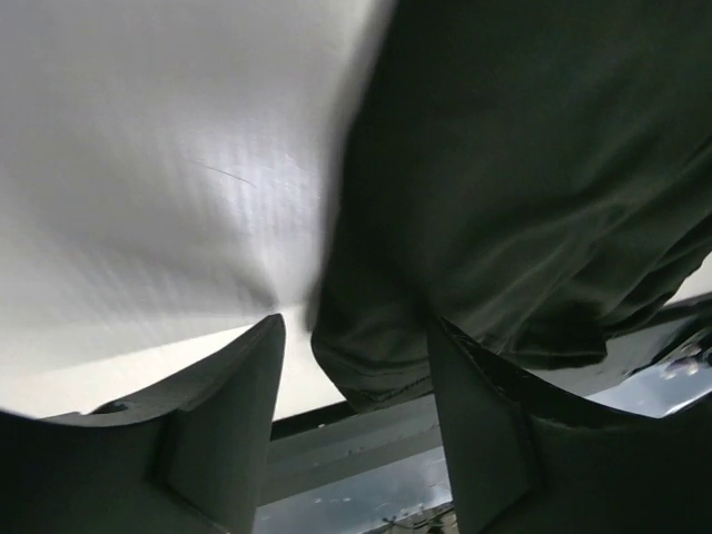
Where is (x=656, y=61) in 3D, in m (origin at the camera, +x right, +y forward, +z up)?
(0.074, 0.104, 0.052)

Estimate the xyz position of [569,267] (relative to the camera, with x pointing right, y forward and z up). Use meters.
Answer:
(0.079, 0.158, 0.003)

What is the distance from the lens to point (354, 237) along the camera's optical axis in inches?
4.82

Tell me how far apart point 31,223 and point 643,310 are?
242mm

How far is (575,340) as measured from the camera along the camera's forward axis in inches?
7.59

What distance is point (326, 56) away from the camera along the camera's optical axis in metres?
0.087

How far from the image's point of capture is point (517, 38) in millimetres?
83

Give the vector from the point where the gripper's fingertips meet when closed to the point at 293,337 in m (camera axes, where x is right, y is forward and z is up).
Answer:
(-0.021, 0.021, -0.007)

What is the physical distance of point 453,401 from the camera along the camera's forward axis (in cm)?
10.9

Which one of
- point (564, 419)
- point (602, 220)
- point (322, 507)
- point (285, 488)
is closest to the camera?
point (564, 419)

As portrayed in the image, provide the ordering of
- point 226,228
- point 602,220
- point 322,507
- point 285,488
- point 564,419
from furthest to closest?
point 322,507 → point 285,488 → point 602,220 → point 226,228 → point 564,419

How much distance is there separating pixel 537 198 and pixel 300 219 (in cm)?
6.8

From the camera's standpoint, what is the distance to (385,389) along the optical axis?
17.0 centimetres

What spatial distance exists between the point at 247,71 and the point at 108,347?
0.334 feet

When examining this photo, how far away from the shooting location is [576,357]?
19.7 centimetres

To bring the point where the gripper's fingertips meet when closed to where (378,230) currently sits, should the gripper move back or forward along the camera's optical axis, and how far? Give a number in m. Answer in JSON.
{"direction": "back", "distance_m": 0.032}

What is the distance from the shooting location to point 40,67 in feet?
0.242

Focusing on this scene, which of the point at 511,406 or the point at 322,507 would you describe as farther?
the point at 322,507

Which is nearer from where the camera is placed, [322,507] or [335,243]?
[335,243]

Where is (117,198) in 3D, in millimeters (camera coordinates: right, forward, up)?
(-53, 98, 17)

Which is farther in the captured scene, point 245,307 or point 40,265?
point 245,307

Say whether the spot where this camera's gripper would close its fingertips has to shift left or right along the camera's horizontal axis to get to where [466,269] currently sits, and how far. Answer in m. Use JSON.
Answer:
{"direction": "right", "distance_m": 0.036}

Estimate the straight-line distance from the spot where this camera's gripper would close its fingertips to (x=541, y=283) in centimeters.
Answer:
7.1

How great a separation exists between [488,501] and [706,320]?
371mm

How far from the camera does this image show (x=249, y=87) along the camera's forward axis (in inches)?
3.43

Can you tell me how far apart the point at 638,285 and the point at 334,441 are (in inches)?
7.59

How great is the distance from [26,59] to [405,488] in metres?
0.503
